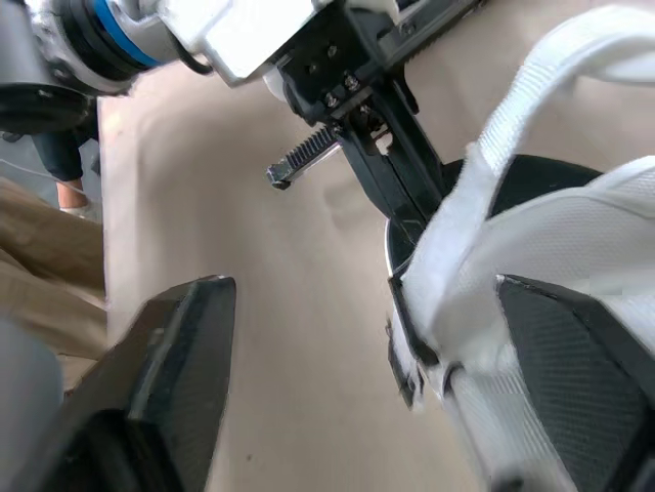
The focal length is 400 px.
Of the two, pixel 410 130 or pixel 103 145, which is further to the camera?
pixel 103 145

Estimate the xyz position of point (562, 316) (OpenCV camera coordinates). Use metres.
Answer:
(0.045, 0.013, 0.076)

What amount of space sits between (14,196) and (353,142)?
872 millimetres

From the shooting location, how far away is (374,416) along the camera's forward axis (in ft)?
0.552

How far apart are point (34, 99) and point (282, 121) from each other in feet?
0.499

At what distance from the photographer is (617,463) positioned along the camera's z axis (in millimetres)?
63

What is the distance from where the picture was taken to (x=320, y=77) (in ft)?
0.506

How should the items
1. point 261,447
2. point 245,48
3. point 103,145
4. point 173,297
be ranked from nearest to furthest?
point 173,297
point 245,48
point 261,447
point 103,145

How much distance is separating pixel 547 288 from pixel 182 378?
2.96 inches

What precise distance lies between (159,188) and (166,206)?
23 mm

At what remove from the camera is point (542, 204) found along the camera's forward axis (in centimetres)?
12.6

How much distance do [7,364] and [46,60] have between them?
178 mm

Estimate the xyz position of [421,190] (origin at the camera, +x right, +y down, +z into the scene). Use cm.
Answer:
(3.6, -2.2, 15.4)

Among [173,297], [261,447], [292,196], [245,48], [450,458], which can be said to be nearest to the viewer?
[173,297]

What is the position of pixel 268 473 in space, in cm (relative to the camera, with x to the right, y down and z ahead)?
(-2.7, 10.1, 17.6)

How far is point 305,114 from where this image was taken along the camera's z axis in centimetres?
15.8

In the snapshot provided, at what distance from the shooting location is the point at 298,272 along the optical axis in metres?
0.218

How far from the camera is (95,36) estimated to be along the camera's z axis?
22.1 cm

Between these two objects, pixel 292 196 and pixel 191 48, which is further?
pixel 292 196

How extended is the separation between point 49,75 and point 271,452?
248 mm

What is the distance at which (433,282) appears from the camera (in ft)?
0.350

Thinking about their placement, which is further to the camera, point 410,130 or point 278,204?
point 278,204

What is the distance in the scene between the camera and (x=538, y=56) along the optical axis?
0.088 m
